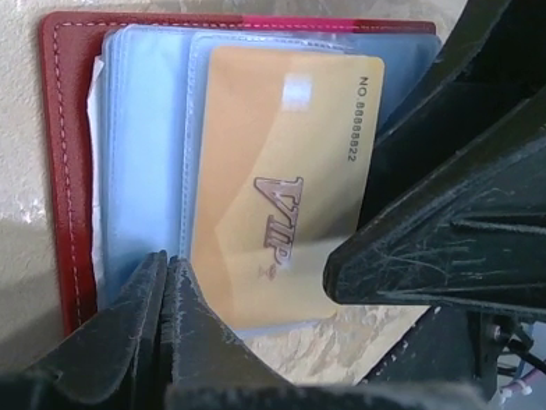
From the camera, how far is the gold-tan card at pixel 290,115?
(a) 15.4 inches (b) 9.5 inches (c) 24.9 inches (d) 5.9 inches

(d) 5.9 inches

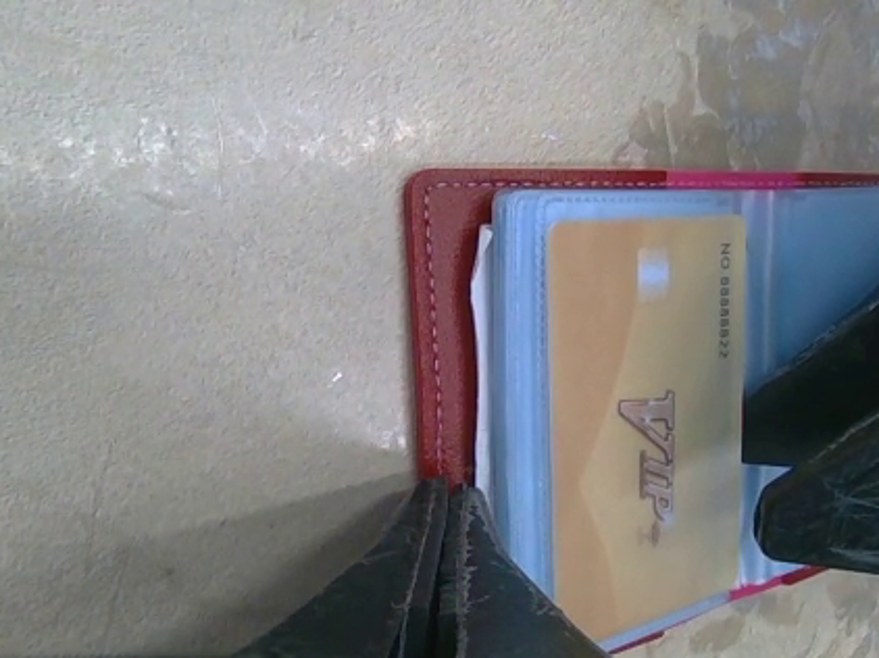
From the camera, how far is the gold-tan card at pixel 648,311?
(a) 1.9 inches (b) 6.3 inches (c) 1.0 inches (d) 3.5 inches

(b) 6.3 inches

